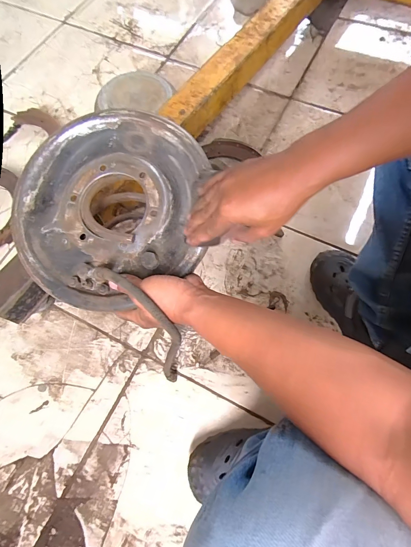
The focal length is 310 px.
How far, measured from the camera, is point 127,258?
1.307 ft

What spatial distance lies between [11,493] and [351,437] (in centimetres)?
61.5

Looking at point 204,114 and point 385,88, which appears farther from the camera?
point 204,114

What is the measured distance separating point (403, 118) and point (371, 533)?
282 mm

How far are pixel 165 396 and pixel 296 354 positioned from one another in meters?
0.415

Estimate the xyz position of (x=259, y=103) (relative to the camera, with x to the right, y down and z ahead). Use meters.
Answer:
(0.153, -0.482, 0.884)

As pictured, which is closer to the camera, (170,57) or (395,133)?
(395,133)

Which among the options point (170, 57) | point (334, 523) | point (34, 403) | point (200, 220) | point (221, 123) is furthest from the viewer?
point (170, 57)

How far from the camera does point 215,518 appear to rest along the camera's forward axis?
17.8 centimetres

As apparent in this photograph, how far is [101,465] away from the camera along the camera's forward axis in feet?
1.837

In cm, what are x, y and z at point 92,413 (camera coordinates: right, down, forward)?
(-21.2, 26.3, 58.7)

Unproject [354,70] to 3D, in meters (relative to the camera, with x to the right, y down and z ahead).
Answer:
(0.432, -0.590, 0.907)

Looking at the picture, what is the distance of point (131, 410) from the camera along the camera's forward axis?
0.591 metres

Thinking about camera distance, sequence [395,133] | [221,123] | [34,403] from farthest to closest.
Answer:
[221,123] → [34,403] → [395,133]

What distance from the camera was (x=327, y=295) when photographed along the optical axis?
0.624 metres

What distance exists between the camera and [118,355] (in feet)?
2.064

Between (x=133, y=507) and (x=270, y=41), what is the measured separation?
3.342 ft

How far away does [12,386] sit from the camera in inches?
23.88

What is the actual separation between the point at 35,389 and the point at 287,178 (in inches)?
23.73

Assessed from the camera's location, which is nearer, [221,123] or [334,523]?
[334,523]

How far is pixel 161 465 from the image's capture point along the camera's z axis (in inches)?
22.01

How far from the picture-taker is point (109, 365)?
62.2 centimetres

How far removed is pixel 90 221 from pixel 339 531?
0.370 meters
